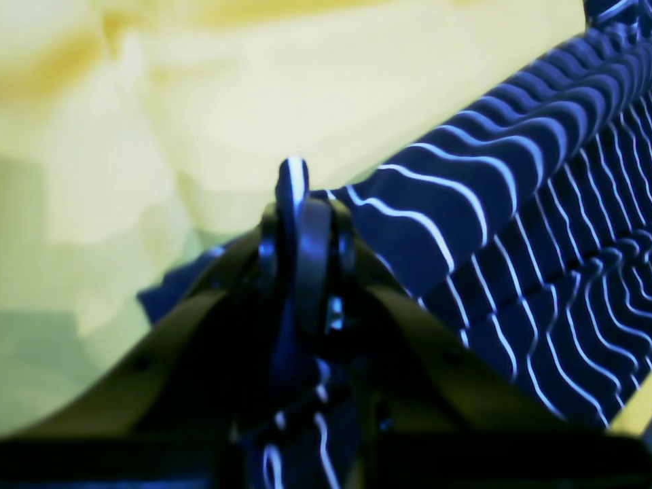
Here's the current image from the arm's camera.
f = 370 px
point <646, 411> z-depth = 35.7 centimeters
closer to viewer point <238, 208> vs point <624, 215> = point <238, 208>
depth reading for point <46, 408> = 13.0 centimeters
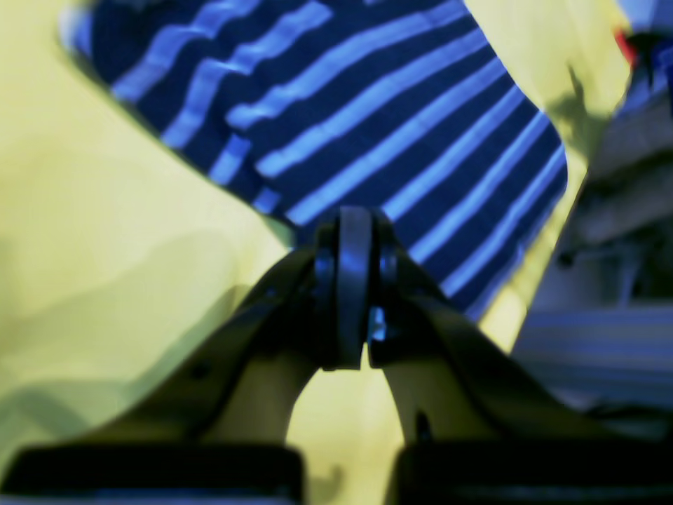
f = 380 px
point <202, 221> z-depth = 19.3 centimeters
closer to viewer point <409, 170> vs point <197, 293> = point <197, 293>
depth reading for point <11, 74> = 16.1 centimeters
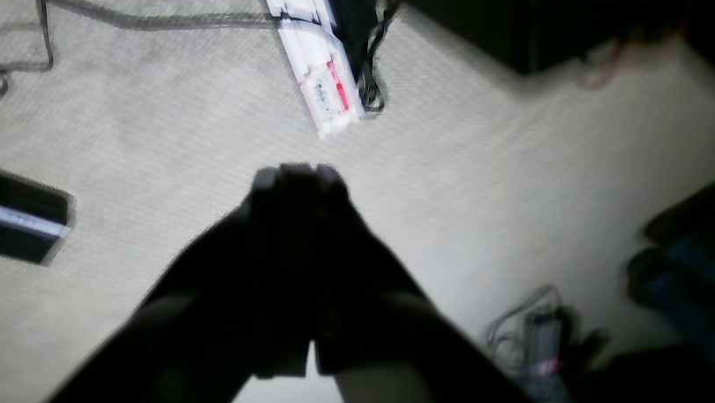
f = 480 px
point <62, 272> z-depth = 69.6 centimeters
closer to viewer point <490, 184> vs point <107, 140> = point <107, 140>
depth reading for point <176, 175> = 66.5 centimeters
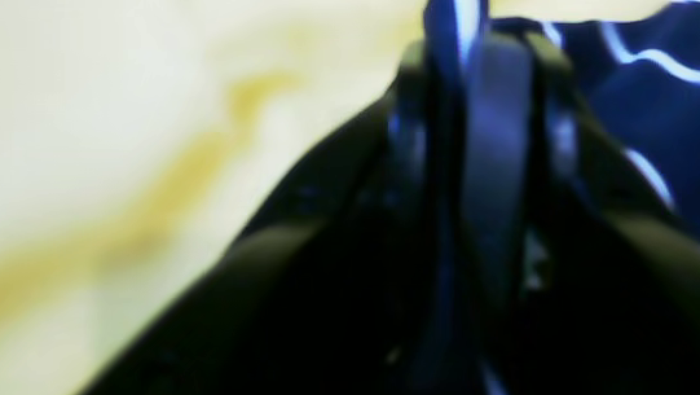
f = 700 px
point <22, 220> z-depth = 18.3 centimeters
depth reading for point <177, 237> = 18.0 centimeters
